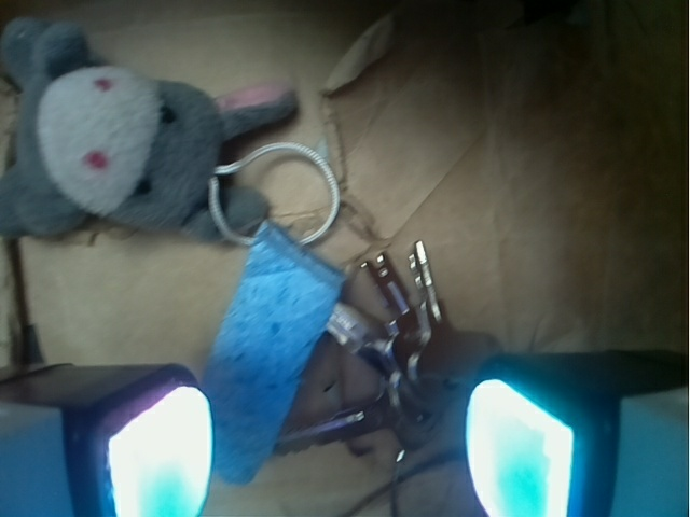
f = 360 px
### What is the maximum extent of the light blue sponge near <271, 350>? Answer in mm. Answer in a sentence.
Taking its longest dimension, the light blue sponge near <271, 350> measures about 68 mm.

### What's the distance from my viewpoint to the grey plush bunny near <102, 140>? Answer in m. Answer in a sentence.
The estimated depth of the grey plush bunny near <102, 140> from the camera is 0.071 m.

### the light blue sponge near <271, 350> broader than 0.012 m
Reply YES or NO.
YES

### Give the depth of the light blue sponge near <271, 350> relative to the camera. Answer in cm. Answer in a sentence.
In camera coordinates, the light blue sponge near <271, 350> has a depth of 9.5 cm.

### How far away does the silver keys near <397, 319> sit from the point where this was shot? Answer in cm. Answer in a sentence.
Looking through the camera, the silver keys near <397, 319> is about 11.8 cm away.

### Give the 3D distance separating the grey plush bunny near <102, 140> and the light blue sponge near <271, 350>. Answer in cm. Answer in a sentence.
Between the grey plush bunny near <102, 140> and the light blue sponge near <271, 350>, the distance is 6.3 cm.

